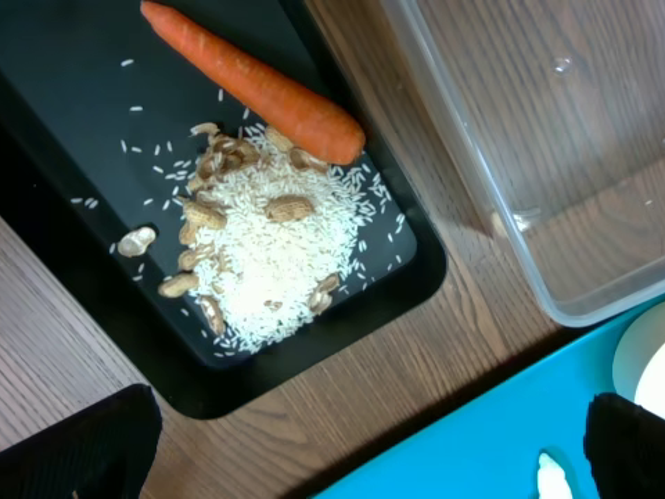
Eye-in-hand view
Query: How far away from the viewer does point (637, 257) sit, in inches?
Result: Approx. 11.5 inches
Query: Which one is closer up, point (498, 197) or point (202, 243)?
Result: Point (498, 197)
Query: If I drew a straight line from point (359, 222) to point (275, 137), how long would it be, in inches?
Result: Approx. 2.8 inches
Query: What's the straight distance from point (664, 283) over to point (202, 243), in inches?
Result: Approx. 9.6 inches
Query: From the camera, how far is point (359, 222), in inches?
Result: Approx. 11.0 inches
